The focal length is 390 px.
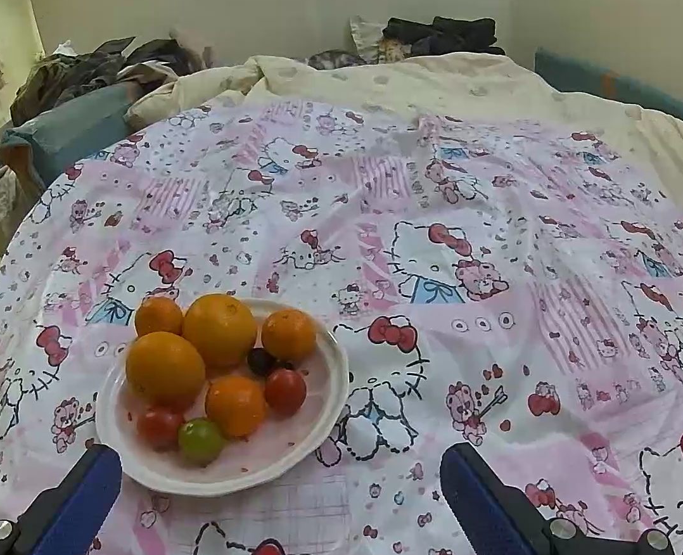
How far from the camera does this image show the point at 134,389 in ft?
0.91

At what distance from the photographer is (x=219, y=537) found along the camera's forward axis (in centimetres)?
19.4

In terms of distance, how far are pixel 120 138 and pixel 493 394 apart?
2.774ft

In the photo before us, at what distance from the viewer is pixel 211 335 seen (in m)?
0.29

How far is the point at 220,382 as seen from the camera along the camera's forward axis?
0.850 feet

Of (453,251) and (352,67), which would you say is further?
(352,67)

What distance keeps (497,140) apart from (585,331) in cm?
47.8

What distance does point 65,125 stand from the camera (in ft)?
1.64

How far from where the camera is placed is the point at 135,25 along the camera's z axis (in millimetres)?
1173

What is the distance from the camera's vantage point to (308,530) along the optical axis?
0.20 metres

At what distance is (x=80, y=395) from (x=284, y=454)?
193 millimetres

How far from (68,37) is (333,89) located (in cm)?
126.1

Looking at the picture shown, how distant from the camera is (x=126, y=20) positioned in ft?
3.80

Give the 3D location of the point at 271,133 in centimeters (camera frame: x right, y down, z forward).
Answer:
(-11.9, -26.7, 67.6)

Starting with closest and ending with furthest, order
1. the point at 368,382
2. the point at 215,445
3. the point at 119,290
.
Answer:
the point at 215,445, the point at 368,382, the point at 119,290

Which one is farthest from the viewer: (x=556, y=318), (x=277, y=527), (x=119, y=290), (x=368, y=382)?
(x=119, y=290)

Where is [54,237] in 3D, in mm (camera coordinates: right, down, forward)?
(-396, -73, 442)

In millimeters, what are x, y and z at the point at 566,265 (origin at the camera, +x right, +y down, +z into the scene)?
(238, -21, 363)

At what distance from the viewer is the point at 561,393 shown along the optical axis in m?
0.26

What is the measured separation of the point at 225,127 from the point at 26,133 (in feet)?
1.26

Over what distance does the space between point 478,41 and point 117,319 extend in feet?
5.15

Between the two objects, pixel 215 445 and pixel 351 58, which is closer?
pixel 215 445

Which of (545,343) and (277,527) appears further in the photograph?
(545,343)
